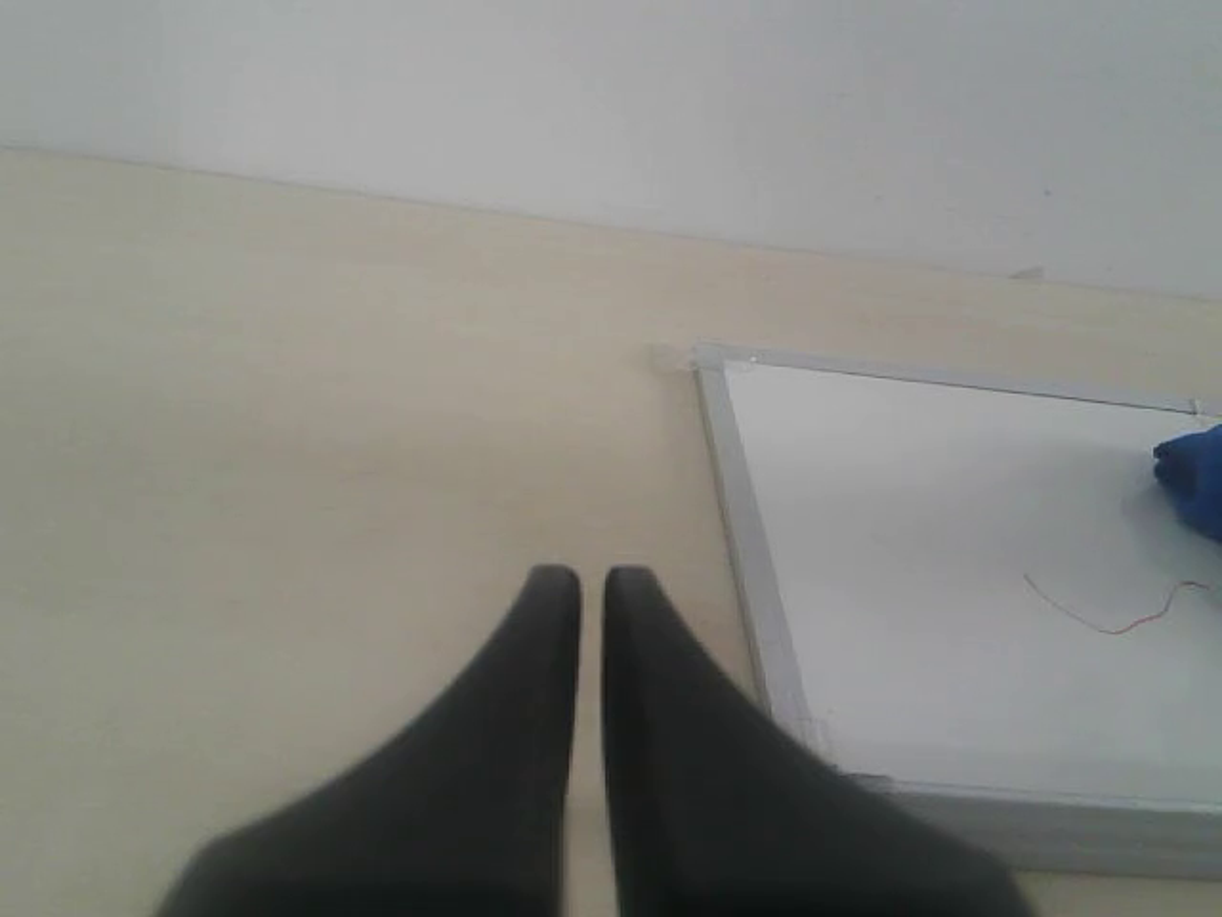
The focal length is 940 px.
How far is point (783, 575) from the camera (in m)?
0.38
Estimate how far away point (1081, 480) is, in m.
0.47
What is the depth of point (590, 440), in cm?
44.8
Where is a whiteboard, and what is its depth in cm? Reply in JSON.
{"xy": [957, 545], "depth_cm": 41.2}
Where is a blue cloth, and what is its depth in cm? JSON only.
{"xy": [1190, 459], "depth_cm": 44.2}
